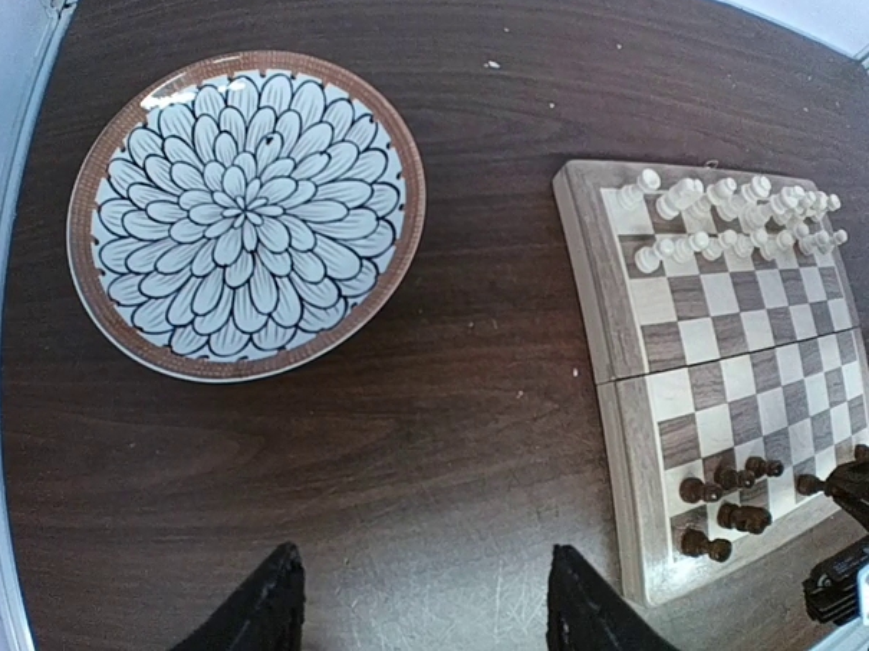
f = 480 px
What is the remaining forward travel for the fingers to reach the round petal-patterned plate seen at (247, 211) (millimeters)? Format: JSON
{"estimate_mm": 205}
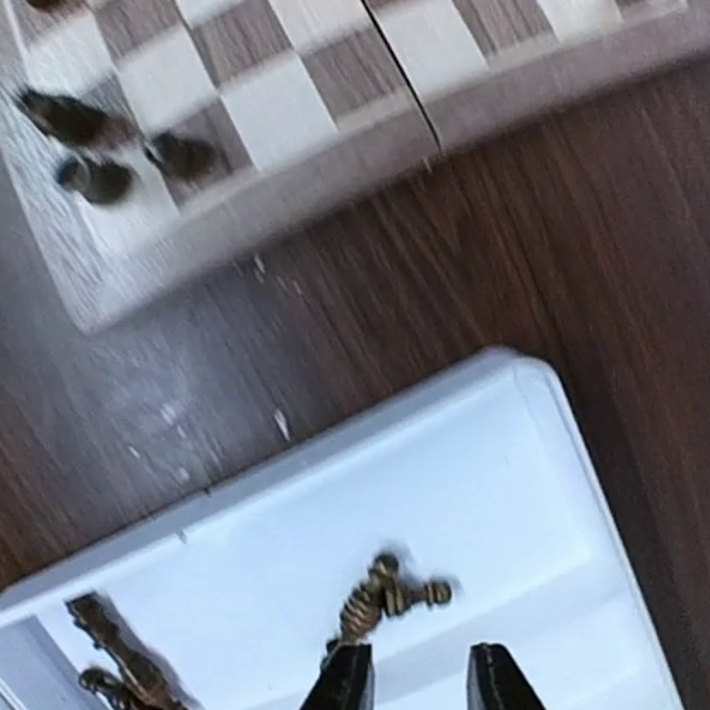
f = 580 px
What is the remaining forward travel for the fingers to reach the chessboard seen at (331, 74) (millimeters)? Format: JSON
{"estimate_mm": 137}
